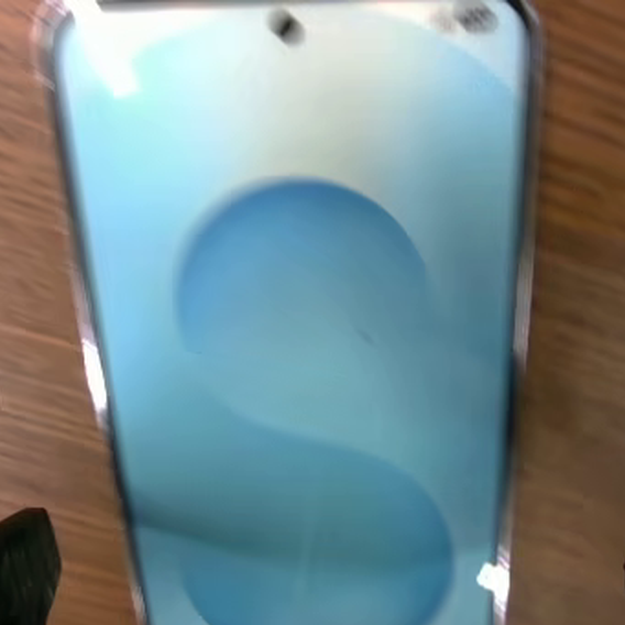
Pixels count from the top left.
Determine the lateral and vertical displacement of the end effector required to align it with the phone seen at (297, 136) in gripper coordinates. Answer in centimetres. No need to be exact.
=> left: 1 centimetre, up: 6 centimetres
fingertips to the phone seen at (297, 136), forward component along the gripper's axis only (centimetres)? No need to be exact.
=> 3 centimetres
